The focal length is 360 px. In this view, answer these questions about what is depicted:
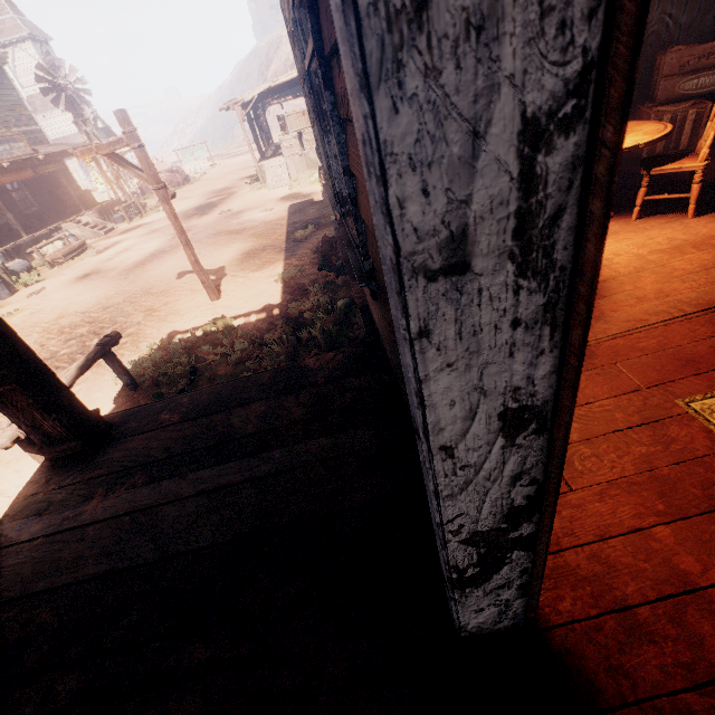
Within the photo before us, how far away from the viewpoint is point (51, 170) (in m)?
17.2

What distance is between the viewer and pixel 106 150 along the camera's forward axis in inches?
241

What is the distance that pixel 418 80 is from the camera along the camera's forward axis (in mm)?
376

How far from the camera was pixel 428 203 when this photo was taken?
0.45m

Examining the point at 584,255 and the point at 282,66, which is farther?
the point at 282,66

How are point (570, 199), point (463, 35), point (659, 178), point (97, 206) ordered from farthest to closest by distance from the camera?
point (97, 206), point (659, 178), point (570, 199), point (463, 35)

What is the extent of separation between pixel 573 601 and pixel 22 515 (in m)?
3.36

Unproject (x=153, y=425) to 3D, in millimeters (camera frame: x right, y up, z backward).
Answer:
(-1698, -563, -2977)

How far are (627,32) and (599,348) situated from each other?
260 cm

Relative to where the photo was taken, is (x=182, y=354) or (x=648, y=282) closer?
(x=648, y=282)

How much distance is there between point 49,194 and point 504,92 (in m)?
26.2

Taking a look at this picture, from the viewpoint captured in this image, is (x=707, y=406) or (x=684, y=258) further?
(x=684, y=258)

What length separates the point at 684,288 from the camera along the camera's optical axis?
2826 mm

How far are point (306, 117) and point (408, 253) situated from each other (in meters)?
21.1

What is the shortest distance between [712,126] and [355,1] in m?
4.97

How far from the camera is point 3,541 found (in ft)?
7.67

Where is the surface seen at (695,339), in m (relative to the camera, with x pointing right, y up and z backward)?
(2.26, 0.12, -2.39)

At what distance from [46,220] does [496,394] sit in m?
24.5

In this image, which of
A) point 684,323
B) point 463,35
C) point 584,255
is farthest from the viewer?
point 684,323

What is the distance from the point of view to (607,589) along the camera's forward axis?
56.9 inches

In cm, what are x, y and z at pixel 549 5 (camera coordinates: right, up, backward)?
(19, 35, -36)

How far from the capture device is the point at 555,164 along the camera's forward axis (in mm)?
444

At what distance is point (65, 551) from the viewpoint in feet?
7.11
